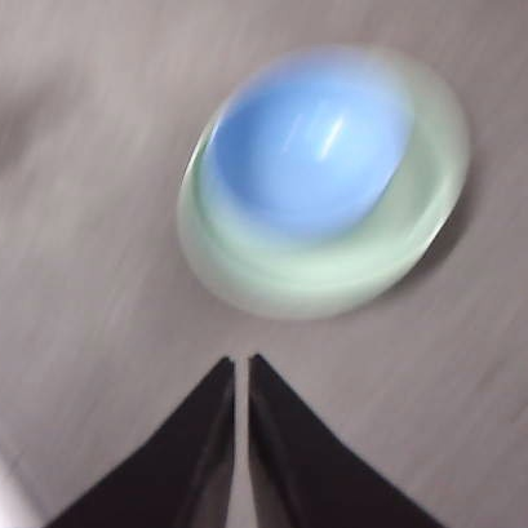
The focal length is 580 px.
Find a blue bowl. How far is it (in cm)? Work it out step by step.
Position in the image: (304, 152)
Edge pixels: (233, 97), (387, 185)
Size in pixels = sqrt((387 - 233)^2 + (185 - 97)^2) = 177 px
True size: about 13.4 cm
Depth = focal length * true size / size in pixels = 580 * 13.4 / 177 = 43.9 cm
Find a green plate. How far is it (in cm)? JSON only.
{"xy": [273, 279], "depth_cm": 42.0}
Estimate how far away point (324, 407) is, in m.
0.370
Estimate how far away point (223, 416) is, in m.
0.096
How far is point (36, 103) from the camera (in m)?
0.577
